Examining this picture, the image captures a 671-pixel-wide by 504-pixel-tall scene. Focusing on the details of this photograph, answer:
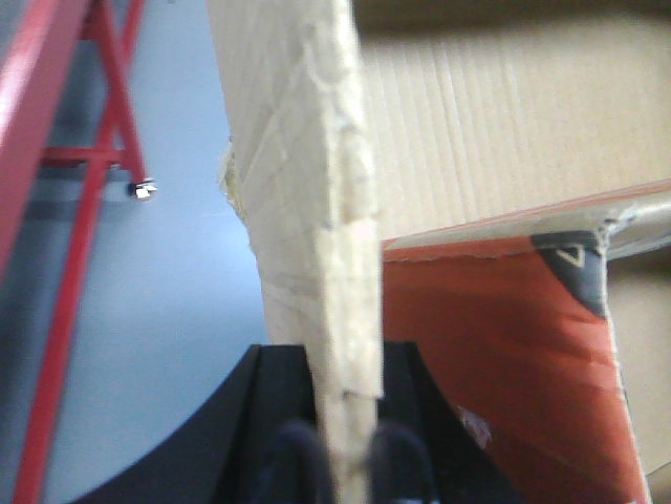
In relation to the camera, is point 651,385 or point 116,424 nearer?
point 651,385

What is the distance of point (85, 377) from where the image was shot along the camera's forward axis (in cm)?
101.8

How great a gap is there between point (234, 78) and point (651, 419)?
0.28 meters

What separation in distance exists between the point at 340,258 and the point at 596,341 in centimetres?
7.3

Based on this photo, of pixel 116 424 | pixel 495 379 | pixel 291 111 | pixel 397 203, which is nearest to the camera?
pixel 291 111

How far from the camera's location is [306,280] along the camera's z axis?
0.10 meters

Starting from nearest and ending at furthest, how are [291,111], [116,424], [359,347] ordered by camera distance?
[359,347], [291,111], [116,424]

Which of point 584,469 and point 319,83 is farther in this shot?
point 584,469

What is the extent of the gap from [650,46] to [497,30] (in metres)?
0.10

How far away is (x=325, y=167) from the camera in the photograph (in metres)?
0.09

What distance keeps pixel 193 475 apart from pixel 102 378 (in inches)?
41.92

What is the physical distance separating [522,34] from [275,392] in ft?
0.90

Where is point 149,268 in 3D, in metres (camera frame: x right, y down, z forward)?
(-0.352, 0.077, 1.052)

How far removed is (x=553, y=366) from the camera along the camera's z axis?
136mm

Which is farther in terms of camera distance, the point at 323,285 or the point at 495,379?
the point at 495,379

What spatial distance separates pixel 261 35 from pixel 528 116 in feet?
0.70

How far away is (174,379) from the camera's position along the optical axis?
3.368 ft

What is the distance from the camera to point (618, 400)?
12.1 centimetres

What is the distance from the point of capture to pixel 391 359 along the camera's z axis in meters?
0.10

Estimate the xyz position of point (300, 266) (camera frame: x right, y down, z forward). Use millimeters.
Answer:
(-5, 8, 109)

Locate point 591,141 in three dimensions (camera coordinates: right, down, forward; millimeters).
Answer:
(157, -52, 303)

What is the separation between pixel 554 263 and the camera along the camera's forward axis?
0.12 meters

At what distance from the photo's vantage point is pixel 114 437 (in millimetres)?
1000
